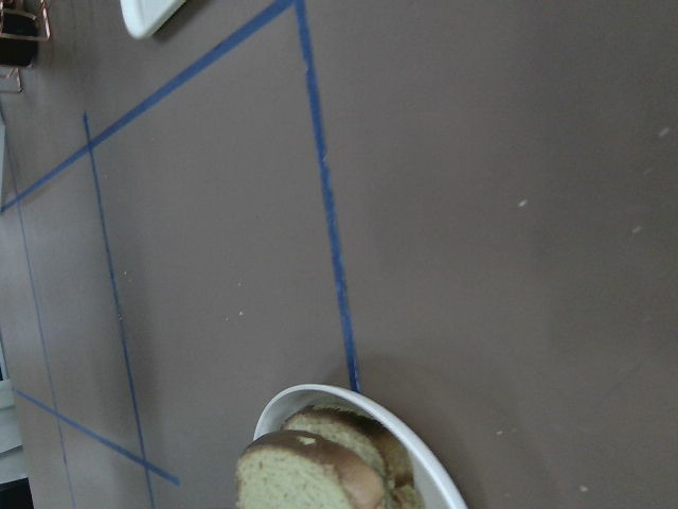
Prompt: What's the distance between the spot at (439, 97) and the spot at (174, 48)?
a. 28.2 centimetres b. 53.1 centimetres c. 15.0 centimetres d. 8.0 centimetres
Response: a

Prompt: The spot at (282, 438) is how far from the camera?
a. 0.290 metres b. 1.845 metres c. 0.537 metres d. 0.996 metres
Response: a

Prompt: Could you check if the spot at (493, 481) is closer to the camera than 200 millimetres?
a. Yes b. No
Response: b

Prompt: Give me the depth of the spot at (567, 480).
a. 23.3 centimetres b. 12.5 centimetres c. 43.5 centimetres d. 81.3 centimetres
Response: a

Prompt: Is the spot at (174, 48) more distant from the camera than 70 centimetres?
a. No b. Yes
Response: a

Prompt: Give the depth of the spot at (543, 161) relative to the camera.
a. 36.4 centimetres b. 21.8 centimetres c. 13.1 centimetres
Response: b

